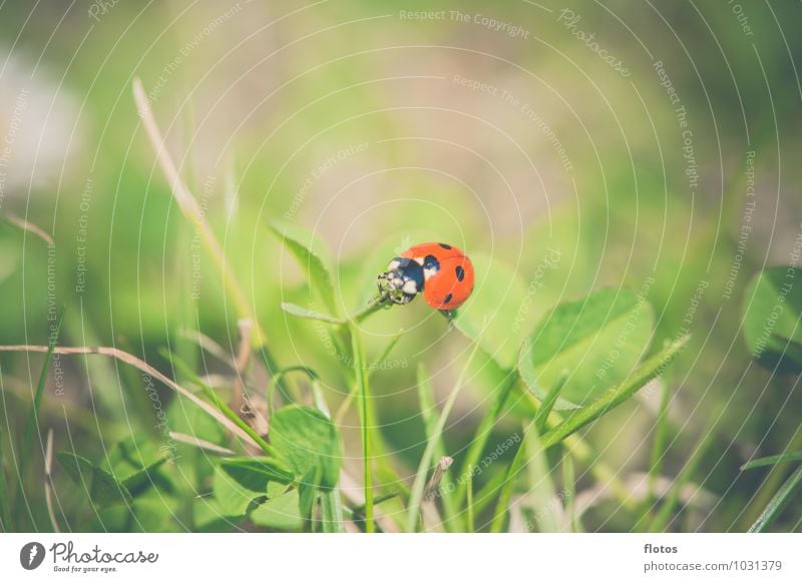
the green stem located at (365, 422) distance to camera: 0.069 m
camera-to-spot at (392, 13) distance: 0.089 m
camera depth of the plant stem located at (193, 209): 0.079 m
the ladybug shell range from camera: 0.075 m
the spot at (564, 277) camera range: 0.083 m
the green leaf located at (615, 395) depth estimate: 0.068 m
